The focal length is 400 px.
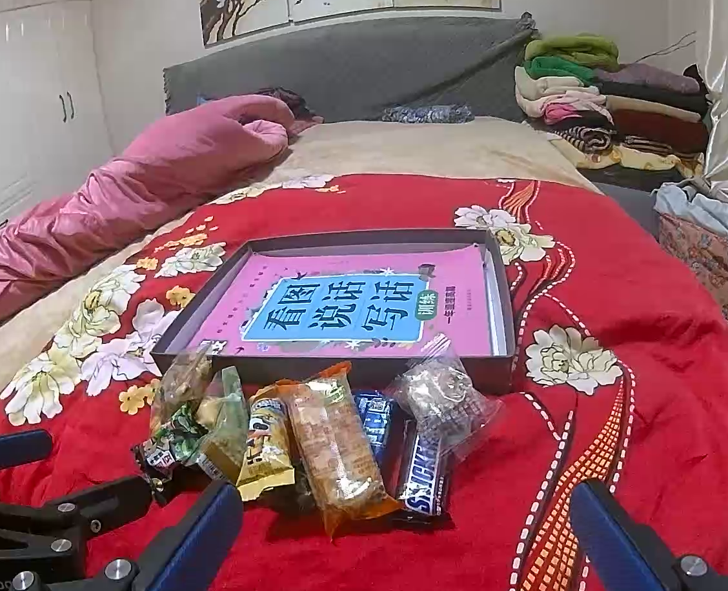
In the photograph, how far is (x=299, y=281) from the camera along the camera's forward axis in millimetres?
445

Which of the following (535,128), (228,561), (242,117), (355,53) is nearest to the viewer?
(228,561)

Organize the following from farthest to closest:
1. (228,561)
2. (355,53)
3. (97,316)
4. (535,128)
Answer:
(355,53) → (535,128) → (97,316) → (228,561)

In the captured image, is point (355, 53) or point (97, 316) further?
point (355, 53)

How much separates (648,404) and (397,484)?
0.622 feet

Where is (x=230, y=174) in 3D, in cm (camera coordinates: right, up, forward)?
(-35.8, 33.3, 99.2)

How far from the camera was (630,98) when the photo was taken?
133.9 cm

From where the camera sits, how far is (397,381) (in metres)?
0.249

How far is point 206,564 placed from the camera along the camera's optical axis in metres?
0.080

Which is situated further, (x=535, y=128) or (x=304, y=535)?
(x=535, y=128)

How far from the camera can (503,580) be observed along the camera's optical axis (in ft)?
0.513

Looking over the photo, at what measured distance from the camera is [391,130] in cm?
148.7

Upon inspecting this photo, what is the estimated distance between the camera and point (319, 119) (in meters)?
2.068

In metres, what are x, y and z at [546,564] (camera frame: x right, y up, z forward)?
(0.095, -0.139, 0.157)

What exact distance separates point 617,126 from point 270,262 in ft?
5.526

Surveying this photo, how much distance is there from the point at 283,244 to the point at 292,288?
8.8 cm

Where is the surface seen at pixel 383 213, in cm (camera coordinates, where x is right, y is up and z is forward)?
(2.8, 12.6, 60.2)

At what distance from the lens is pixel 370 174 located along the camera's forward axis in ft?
2.620

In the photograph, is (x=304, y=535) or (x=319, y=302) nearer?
(x=304, y=535)

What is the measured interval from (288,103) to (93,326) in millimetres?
1735

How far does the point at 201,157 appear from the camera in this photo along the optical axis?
0.863 m

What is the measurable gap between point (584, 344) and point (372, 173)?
0.678 meters

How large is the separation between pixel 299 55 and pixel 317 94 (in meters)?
0.295
